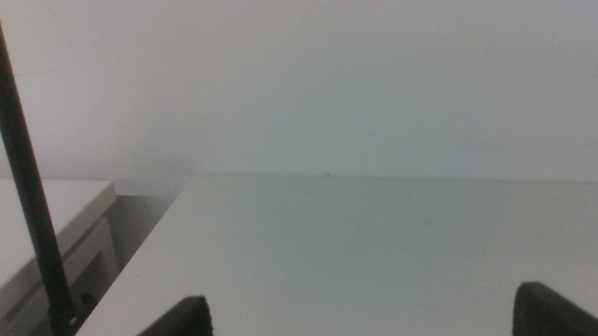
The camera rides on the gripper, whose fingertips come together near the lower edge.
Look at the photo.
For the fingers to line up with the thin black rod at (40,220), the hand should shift 277 mm left.
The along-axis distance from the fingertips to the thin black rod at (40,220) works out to 304 mm.
